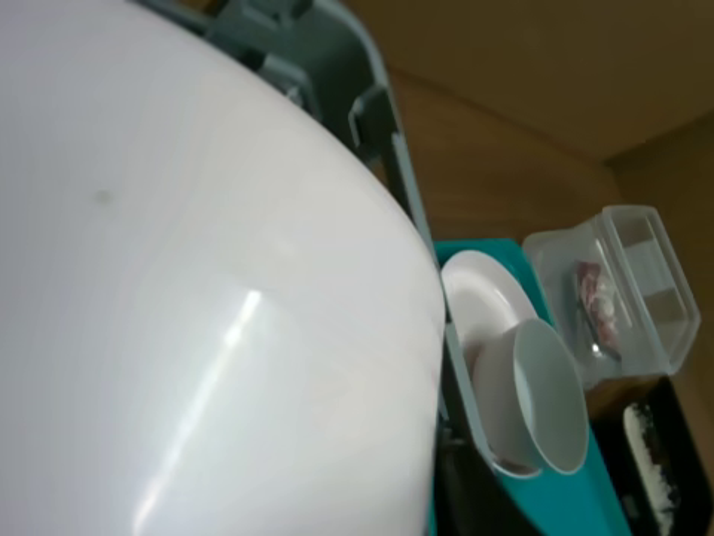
Horizontally, the white plate @ (488, 302) is offset from the gripper to the right.
Distance from the claw tips to the white cup is estimated at two hundred sixty-six millimetres.
The approach depth from the fingertips to the white plate @ (488, 302) is about three hundred ten millimetres.
